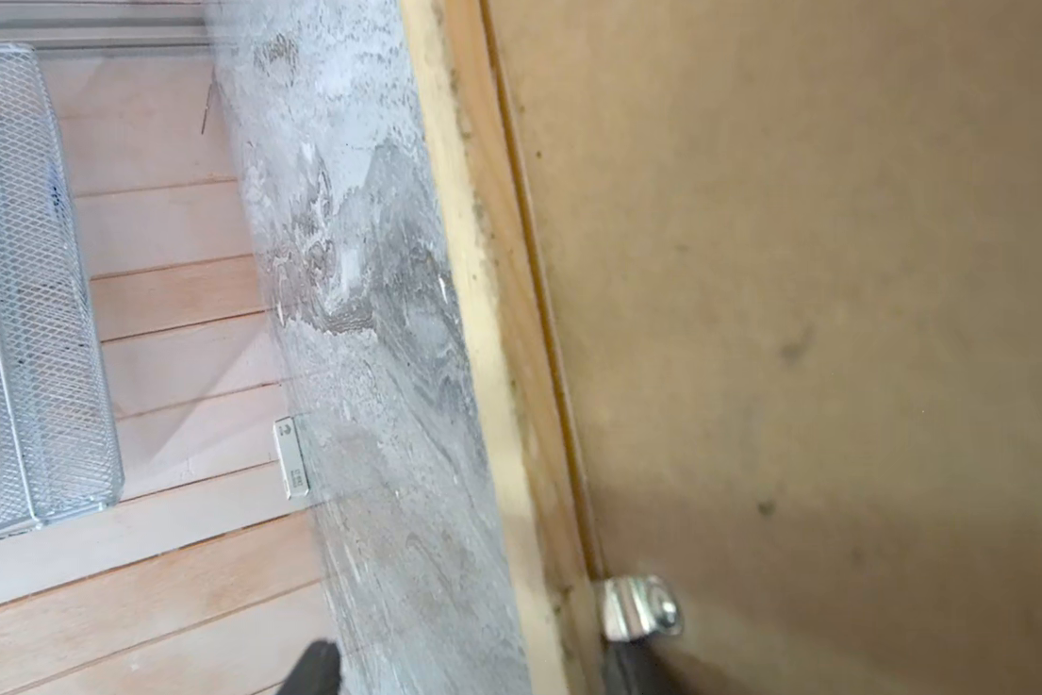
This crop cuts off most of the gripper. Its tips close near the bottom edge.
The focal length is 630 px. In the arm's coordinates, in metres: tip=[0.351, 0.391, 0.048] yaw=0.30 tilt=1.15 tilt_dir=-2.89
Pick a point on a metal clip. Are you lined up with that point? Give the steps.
Metal clip: at (638, 609)
Spot straight below the gripper: (558, 633)
Offset right in the picture: about 0.007 m
Offset up in the picture: about 0.007 m
Picture right, in the arm's axes = (cos(yaw), sin(yaw)) = (cos(0.30), sin(0.30)) = (0.955, 0.296)
Picture up, in the arm's axes = (-sin(yaw), cos(yaw)) = (-0.296, 0.955)
Move = offset right * picture right + offset up * picture up = 0.007 * (0.955, 0.296) + 0.007 * (-0.296, 0.955) = (0.005, 0.009) m
Goal = tip + move = (0.351, 0.391) + (0.005, 0.009) = (0.356, 0.400) m
Length of the move = sqrt(0.005^2 + 0.009^2) = 0.010 m
Lined up (within 0.02 m)? 0.010 < 0.02, so yes
